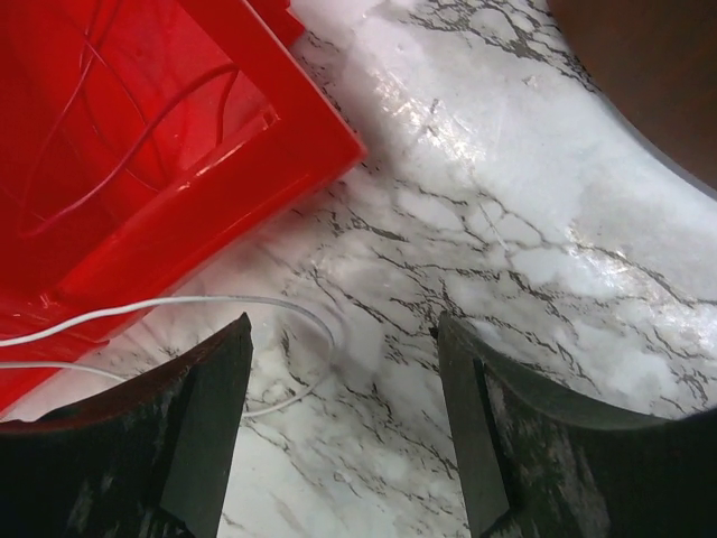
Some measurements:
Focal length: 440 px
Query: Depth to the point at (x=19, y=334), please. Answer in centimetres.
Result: Approximately 14.1 centimetres.
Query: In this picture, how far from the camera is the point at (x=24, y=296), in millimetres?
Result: Roughly 136 millimetres from the viewpoint.
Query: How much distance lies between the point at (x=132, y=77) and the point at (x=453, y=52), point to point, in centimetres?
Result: Around 12.2 centimetres.
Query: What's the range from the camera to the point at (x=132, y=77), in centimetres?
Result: The point at (x=132, y=77) sits about 16.9 centimetres away.
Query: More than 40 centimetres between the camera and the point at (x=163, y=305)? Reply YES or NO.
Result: NO
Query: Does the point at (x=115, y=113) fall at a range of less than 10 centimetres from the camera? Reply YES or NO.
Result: NO
